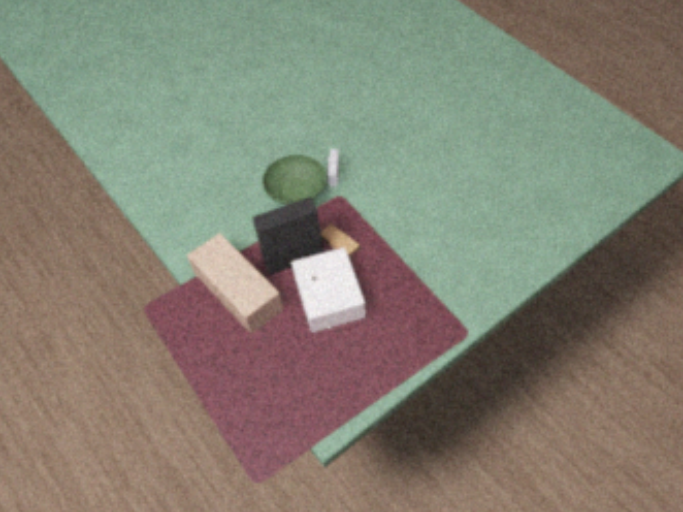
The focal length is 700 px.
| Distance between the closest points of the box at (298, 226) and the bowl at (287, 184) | 7.3 centimetres |
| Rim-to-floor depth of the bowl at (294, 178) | 2.9 centimetres |
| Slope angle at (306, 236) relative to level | 90° |
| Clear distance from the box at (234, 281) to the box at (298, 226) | 2.4 centimetres |
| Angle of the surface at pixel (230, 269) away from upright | 90° |
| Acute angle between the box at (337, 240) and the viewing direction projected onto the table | 41° |
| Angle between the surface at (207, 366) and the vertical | 90° |
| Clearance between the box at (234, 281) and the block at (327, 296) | 3.4 centimetres |
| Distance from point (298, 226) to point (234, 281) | 13.7 centimetres |
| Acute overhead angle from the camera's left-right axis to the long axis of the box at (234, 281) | 49° |
